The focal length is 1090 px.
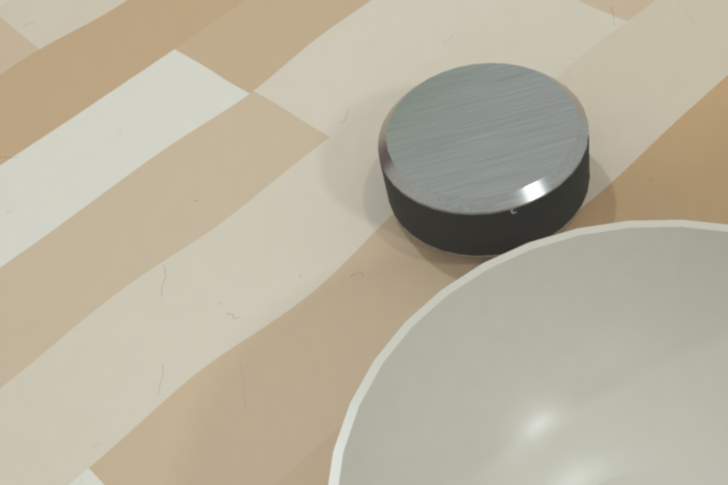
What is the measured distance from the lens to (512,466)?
14.29 inches

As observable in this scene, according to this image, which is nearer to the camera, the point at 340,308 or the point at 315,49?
the point at 340,308

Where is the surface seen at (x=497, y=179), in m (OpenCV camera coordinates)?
(0.051, -0.024, 0.416)

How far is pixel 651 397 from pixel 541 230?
0.283 ft

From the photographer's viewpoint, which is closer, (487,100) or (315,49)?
(487,100)

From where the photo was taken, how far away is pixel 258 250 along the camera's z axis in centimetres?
46.1

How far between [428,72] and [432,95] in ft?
0.215

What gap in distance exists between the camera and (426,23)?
1.769 feet

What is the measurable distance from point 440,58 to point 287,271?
14.0 cm

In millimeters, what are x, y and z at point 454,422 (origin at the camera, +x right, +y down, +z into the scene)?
(30, 59, 357)

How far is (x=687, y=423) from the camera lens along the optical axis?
0.365 m

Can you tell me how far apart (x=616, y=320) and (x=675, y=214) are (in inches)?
3.44

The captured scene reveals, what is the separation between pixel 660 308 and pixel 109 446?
208 millimetres

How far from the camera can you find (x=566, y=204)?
16.81 inches

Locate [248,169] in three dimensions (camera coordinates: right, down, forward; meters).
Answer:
(-0.053, -0.033, 0.494)

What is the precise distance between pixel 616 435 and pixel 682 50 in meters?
0.208

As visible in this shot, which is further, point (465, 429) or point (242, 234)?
point (242, 234)

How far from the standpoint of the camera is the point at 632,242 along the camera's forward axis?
353mm

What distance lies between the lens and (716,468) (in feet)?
1.171

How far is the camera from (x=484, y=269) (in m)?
0.348

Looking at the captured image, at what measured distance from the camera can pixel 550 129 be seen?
0.428 metres

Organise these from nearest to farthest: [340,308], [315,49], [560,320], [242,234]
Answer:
1. [560,320]
2. [340,308]
3. [242,234]
4. [315,49]

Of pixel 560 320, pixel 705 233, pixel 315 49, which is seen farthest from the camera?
pixel 315 49
